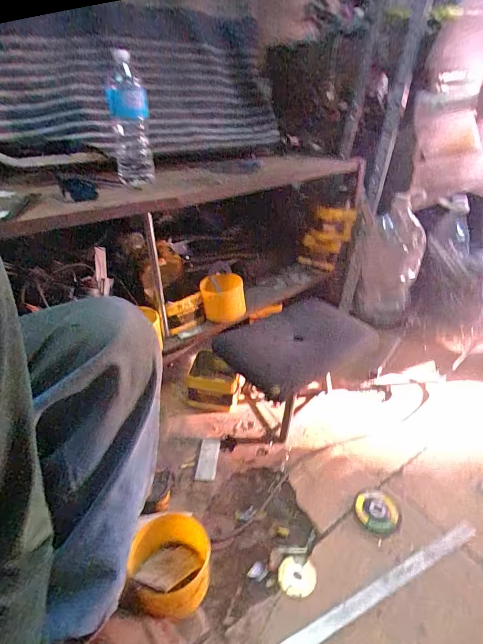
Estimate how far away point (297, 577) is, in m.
0.604
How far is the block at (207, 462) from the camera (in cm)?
79.1
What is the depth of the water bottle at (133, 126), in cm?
81.6
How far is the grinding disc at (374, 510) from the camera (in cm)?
69.5
